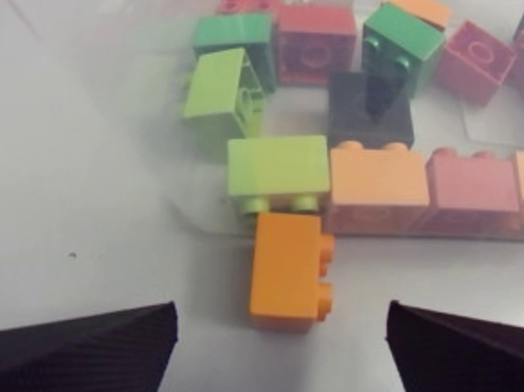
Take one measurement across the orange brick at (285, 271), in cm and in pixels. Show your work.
True span ≈ 2.0 cm
Edges: (254, 270), (324, 273)
Span in pixels = √((324 - 254)² + (273 - 270)²) = 70 px
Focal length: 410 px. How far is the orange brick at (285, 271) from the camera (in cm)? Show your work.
Distance = focal length · true span / span in pixels = 410 · 2.0 / 70 = 11.7 cm
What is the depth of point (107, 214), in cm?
15.7
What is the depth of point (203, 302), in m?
0.143
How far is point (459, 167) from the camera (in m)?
0.097
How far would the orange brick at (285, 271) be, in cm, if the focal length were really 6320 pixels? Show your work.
Distance = focal length · true span / span in pixels = 6320 · 2.0 / 70 = 180.6 cm
